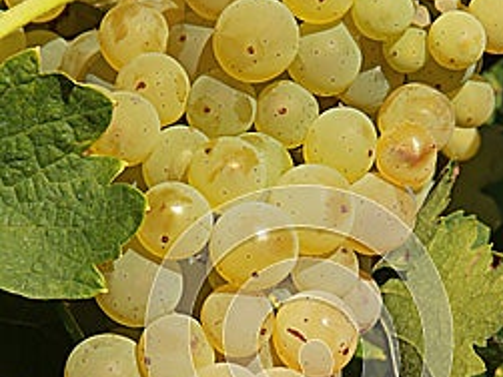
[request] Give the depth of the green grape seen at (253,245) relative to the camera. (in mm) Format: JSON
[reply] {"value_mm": 354}
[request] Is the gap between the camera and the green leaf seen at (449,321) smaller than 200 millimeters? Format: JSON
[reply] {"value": false}
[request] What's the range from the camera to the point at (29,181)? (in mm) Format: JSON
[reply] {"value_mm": 364}
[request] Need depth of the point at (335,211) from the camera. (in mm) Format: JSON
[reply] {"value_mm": 362}
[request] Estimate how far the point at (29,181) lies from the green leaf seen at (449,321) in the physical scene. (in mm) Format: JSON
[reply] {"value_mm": 80}
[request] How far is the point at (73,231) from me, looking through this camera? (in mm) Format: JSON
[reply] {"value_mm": 361}
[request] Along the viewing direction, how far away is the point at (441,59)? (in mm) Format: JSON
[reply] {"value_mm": 376}
